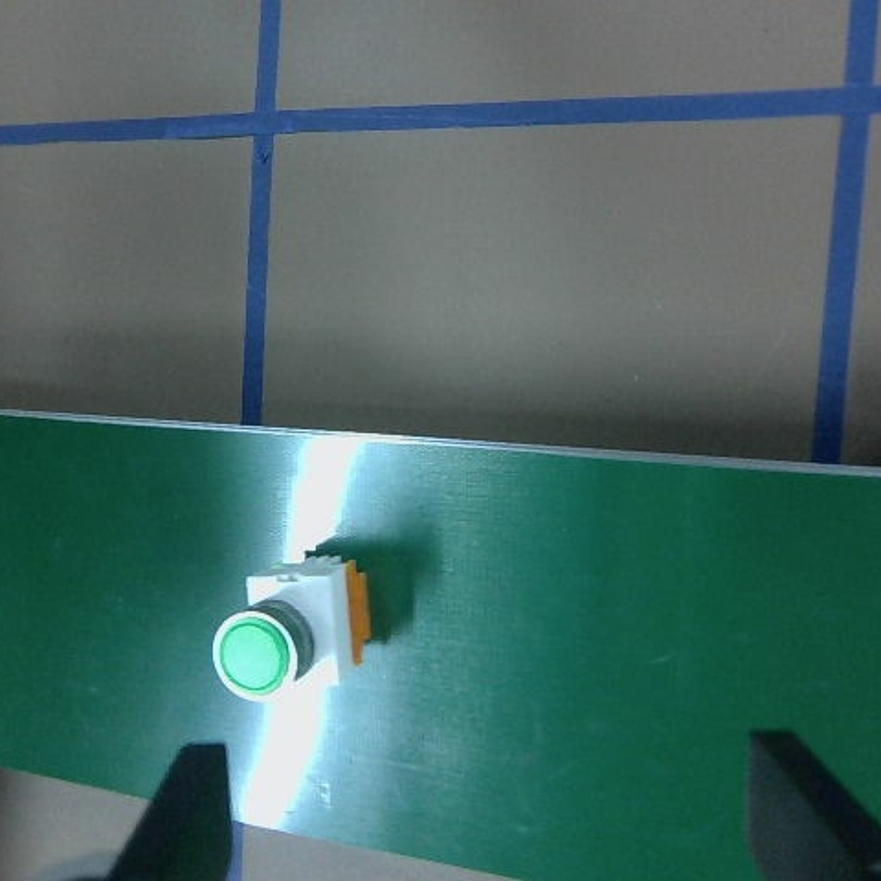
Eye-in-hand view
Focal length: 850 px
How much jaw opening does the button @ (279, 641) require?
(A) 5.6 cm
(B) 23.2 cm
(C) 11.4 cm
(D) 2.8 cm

D

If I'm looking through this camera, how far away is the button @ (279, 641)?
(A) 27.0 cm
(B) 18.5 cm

A

